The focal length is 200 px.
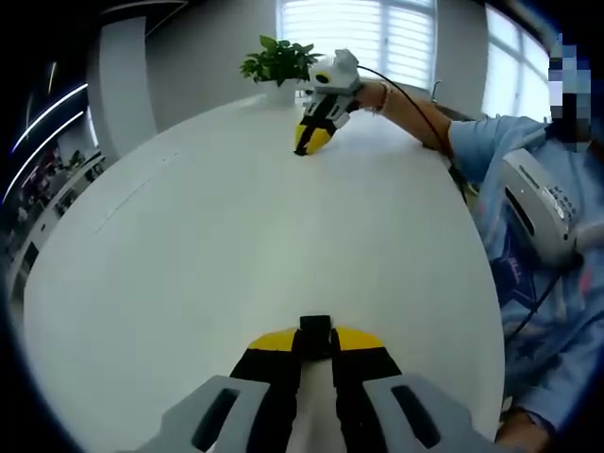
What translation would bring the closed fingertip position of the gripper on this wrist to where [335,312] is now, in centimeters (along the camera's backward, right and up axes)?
(-0.7, 2.0, -0.2)

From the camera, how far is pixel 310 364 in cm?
10.6

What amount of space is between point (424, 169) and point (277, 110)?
1.911ft

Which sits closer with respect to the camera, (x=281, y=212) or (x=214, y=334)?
(x=214, y=334)

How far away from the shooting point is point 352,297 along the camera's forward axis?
139 mm

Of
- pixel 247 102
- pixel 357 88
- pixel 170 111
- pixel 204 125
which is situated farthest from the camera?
pixel 170 111

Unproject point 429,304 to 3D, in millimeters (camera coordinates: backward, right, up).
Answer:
(-131, 93, -52)

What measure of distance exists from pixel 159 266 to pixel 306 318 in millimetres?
153

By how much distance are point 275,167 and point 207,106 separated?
8.325 ft

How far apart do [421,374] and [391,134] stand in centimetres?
49.2

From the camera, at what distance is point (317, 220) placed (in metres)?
0.197

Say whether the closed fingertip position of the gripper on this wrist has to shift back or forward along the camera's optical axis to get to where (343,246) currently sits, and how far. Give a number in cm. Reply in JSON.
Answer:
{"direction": "forward", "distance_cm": 4.9}

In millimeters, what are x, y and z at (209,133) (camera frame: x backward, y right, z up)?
(-477, -300, 307)

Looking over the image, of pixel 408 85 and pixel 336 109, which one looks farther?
pixel 408 85

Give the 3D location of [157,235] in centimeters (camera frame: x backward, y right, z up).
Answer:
(-18.6, -18.2, 0.3)

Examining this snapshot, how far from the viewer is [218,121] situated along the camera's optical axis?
1.957 feet

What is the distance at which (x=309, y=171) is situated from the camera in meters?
0.268

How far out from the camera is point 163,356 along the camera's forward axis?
0.099 m

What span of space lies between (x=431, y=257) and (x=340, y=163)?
192mm

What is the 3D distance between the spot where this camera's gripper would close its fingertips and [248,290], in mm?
50

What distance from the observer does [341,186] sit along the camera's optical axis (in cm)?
24.0

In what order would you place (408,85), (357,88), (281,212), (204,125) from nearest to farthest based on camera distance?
(281,212), (357,88), (204,125), (408,85)

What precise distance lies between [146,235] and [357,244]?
0.801 ft

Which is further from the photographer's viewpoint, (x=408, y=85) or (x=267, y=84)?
(x=408, y=85)

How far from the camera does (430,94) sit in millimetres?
1451

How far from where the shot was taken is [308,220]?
0.197 metres

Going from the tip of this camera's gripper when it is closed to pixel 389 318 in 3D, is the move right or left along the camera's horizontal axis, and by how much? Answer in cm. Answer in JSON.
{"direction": "right", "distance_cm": 5.8}
